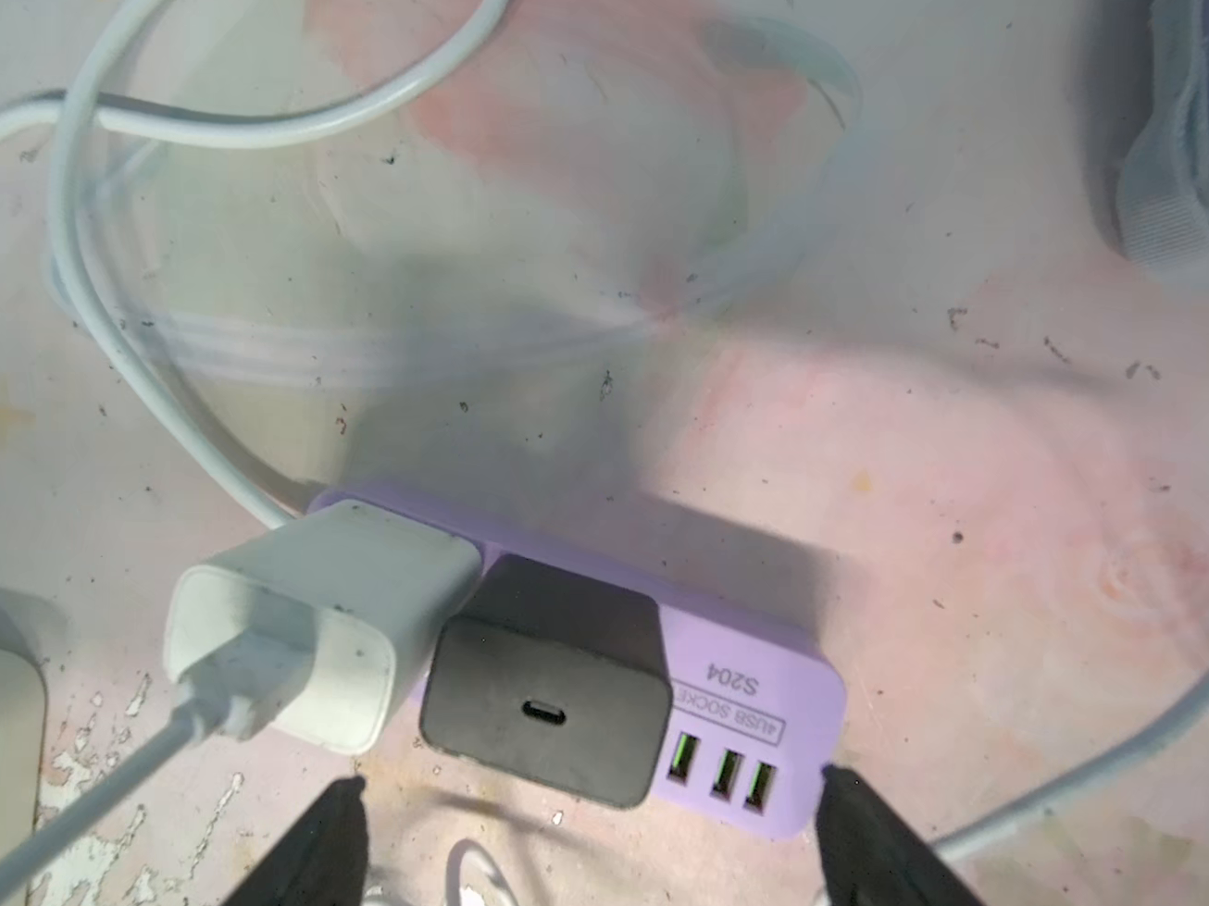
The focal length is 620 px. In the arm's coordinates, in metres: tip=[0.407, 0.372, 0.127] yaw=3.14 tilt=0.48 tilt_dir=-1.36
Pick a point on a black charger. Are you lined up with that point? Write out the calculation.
Black charger: pixel (548, 696)
Spot straight below the gripper: (596, 721)
Gap right in the picture ≈ -0.009 m
Gap up in the picture ≈ 0.004 m
Picture right, in the arm's axes = (cos(yaw), sin(yaw)) = (cos(3.14), sin(3.14)) = (-1.000, 0.002)
Picture up, in the arm's axes = (-sin(yaw), cos(yaw)) = (-0.002, -1.000)
Move = gap right × picture right + gap up × picture up = -0.009 × (-1.000, 0.002) + 0.004 × (-0.002, -1.000) = (0.009, -0.004) m
New position = tip + move = (0.407, 0.372) + (0.009, -0.004) = (0.416, 0.368) m
Length of the move = √(0.009² + (-0.004)²) = 0.010 m
Lined up (within 0.02 m)? 0.010 < 0.02, so yes
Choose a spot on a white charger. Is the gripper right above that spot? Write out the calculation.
White charger: pixel (305, 638)
Spot straight below the gripper: (596, 721)
Gap right in the picture ≈ -0.055 m
Gap up in the picture ≈ 0.016 m
Picture right, in the arm's axes = (cos(yaw), sin(yaw)) = (cos(3.14), sin(3.14)) = (-1.000, 0.002)
Picture up, in the arm's axes = (-sin(yaw), cos(yaw)) = (-0.002, -1.000)
Move = gap right × picture right + gap up × picture up = -0.055 × (-1.000, 0.002) + 0.016 × (-0.002, -1.000) = (0.055, -0.016) m
New position = tip + move = (0.407, 0.372) + (0.055, -0.016) = (0.462, 0.356) m
Length of the move = √(0.055² + (-0.016)²) = 0.057 m
Lined up (within 0.02 m)? 0.057 ≥ 0.02, so no
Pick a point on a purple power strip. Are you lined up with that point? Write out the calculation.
Purple power strip: pixel (737, 715)
Spot straight below the gripper: (596, 721)
Gap right in the picture ≈ 0.035 m
Gap up in the picture ≈ -0.018 m
Picture right, in the arm's axes = (cos(yaw), sin(yaw)) = (cos(3.14), sin(3.14)) = (-1.000, 0.002)
Picture up, in the arm's axes = (-sin(yaw), cos(yaw)) = (-0.002, -1.000)
Move = gap right × picture right + gap up × picture up = 0.035 × (-1.000, 0.002) + (-0.018) × (-0.002, -1.000) = (-0.035, 0.018) m
New position = tip + move = (0.407, 0.372) + (-0.035, 0.018) = (0.372, 0.390) m
Length of the move = √((-0.035)² + 0.018²) = 0.039 m
Lined up (within 0.02 m)? 0.039 ≥ 0.02, so no
